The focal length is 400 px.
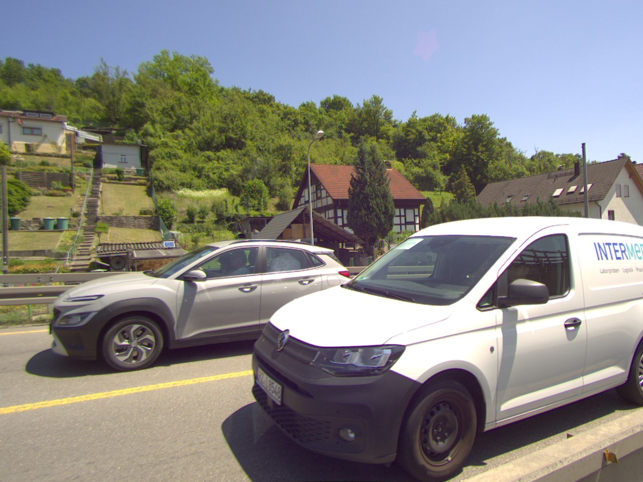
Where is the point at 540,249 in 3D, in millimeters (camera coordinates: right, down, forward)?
(2702, 104, 4737)

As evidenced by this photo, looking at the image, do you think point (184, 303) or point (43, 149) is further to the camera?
point (43, 149)

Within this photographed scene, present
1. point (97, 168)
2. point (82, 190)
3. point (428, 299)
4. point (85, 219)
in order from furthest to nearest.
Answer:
point (97, 168) → point (82, 190) → point (85, 219) → point (428, 299)

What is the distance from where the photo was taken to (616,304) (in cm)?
351

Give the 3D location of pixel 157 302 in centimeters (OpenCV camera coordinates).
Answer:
(-209, 76, 519)

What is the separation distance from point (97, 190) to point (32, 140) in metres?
17.8

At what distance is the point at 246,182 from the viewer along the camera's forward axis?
150 feet

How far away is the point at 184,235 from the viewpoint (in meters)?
30.0

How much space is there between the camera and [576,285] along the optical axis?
332cm

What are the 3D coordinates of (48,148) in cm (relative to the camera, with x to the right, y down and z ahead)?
(-3487, -1130, 5286)

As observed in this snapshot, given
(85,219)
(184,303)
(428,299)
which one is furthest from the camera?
(85,219)

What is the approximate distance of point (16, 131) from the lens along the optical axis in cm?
5154

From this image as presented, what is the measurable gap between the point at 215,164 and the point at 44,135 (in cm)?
2225

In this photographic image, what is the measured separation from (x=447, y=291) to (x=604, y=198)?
47.5 meters

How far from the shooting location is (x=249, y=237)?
3214cm

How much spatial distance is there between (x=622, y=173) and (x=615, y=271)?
51.3 meters

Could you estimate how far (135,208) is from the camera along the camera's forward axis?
1502 inches

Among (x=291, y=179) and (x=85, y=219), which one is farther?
(x=291, y=179)

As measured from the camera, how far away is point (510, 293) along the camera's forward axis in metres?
3.25

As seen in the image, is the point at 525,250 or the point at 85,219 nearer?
the point at 525,250

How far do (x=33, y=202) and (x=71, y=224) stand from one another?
6.38 meters

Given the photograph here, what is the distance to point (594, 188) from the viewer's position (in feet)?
132

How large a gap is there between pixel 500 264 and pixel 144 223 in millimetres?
35303
